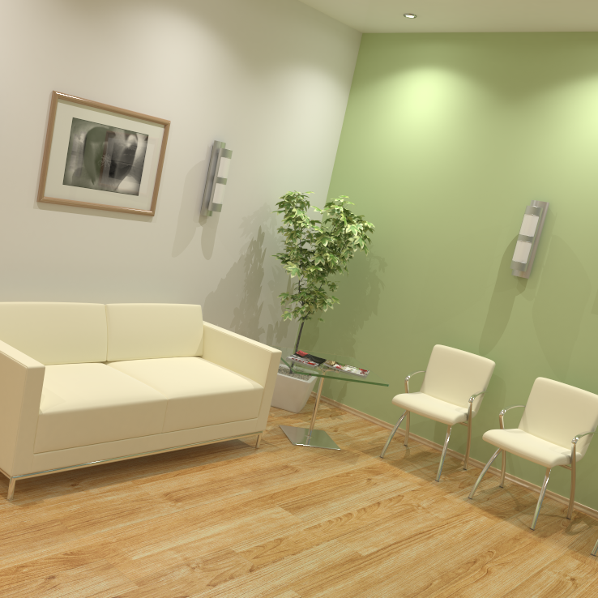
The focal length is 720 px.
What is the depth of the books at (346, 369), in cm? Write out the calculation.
Opposite edges: (324, 363), (368, 374)
Real size ≈ 34.5 cm
Apparent size = √((368 - 324)² + (374 - 363)²) = 45 px
Distance = focal length · real size / apparent size = 720 · 34.5 / 45 = 552.0 cm
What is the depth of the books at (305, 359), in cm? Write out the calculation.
Opposite edges: (292, 354), (324, 362)
Real size ≈ 25.6 cm
Apparent size = √((324 - 292)² + (362 - 354)²) = 33 px
Distance = focal length · real size / apparent size = 720 · 25.6 / 33 = 558.5 cm
